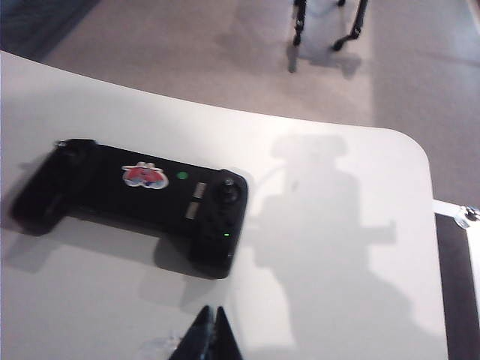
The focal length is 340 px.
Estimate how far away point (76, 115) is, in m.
0.45
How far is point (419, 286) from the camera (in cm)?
33.4
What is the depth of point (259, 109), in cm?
149.1
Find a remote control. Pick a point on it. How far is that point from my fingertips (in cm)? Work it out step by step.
Where the fingertips would meet: at (212, 311), depth ≈ 9.6 cm
Remote control: at (197, 202), depth ≈ 34.3 cm
Forward = object depth - fingertip depth = 34.3 - 9.6 = 24.7 cm
Right of the fingertips ≈ -3.8 cm
Down from the fingertips ≈ -1.3 cm
Total distance = √(forward² + right² + down²) = √(24.7² + (-3.8)² + (-1.3)²) = 25.0 cm
